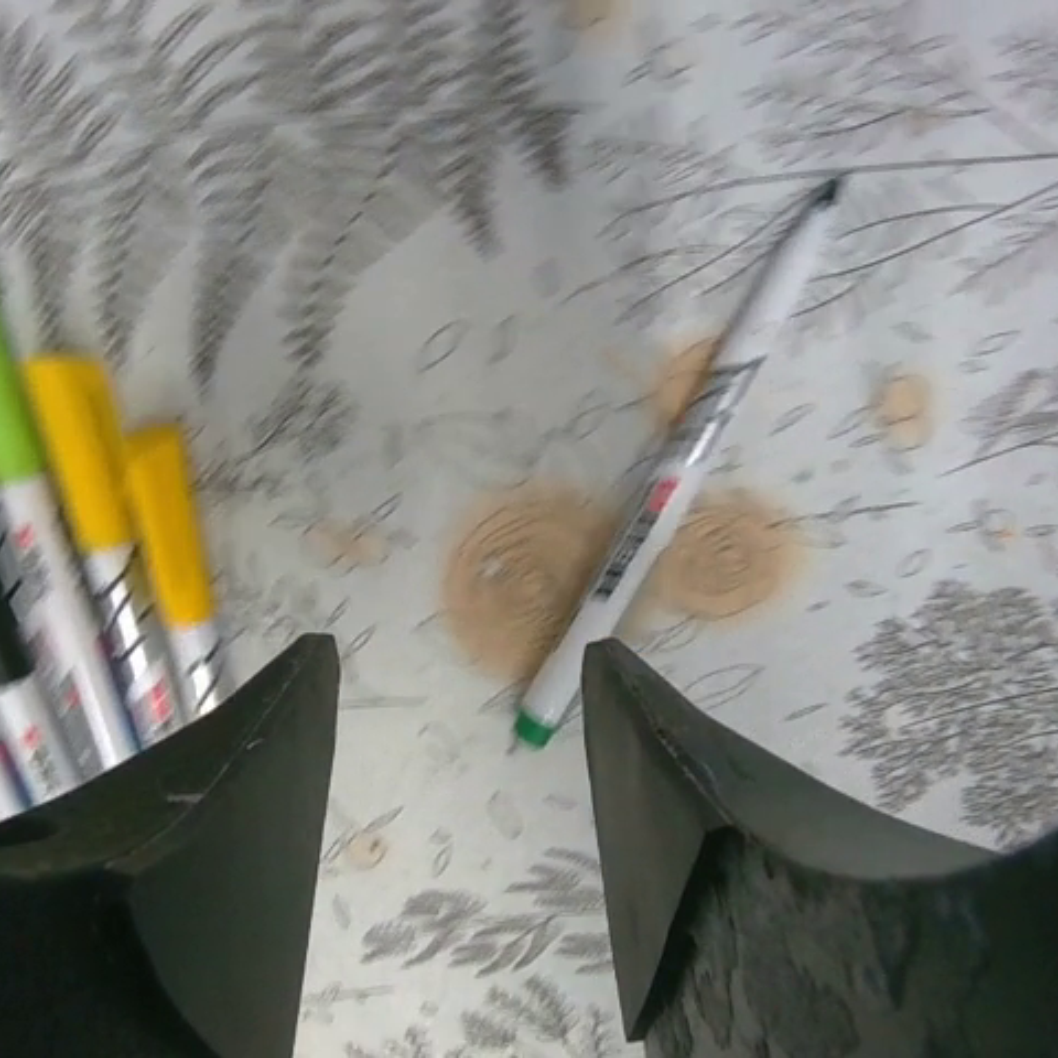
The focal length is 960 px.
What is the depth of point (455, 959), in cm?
23.8
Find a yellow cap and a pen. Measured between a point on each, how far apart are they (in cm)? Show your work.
Yellow cap: at (155, 446), depth ~ 19.4 cm
Pen: at (679, 463), depth ~ 20.7 cm
Difference across the image ~ 11.0 cm
Depth difference = 20.7 - 19.4 = 1.3 cm
Distance = sqrt(difference across the image**2 + depth difference**2) = sqrt(11.0**2 + 1.3**2) = 11.1 cm
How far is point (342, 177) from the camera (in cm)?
19.1
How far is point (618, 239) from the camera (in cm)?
19.5
